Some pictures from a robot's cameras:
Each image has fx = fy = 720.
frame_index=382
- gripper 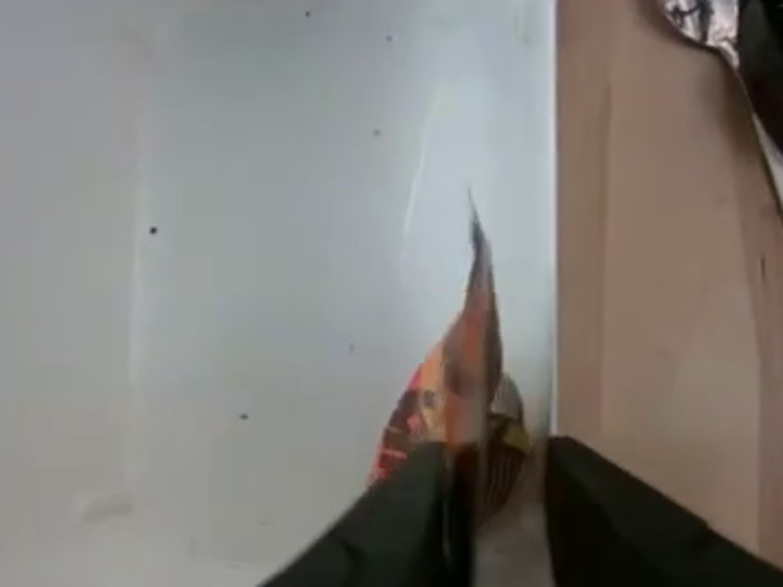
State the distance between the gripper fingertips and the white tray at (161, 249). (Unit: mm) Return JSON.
{"answer_mm": 157}

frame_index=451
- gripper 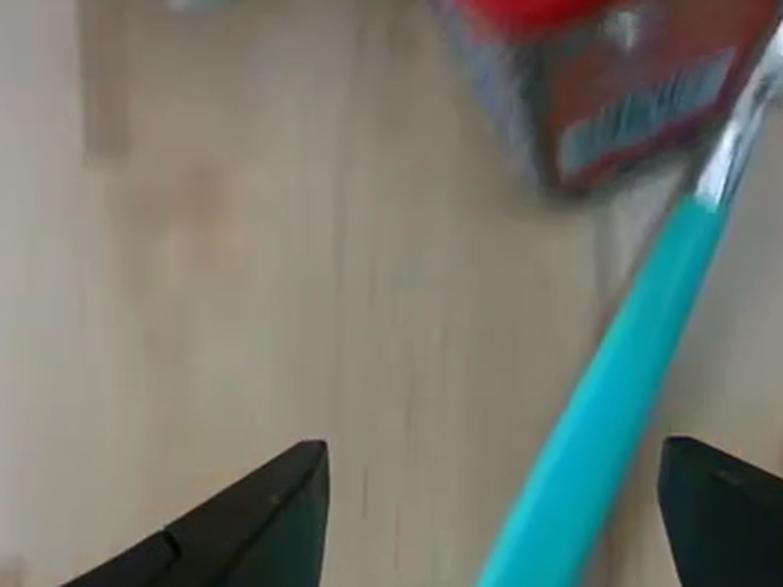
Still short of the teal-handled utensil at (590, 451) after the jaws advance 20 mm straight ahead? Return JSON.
{"answer": true}

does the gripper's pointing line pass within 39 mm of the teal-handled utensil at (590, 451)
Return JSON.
{"answer": true}

